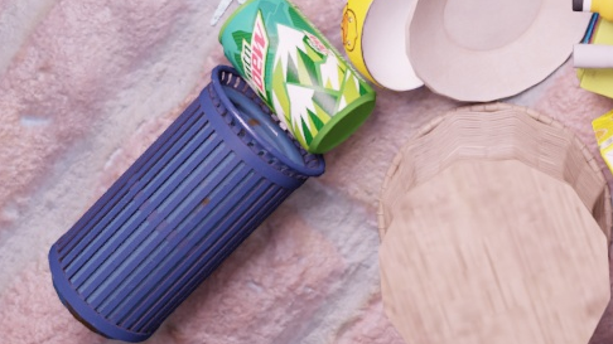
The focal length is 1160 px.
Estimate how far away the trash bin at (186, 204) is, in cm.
108.1
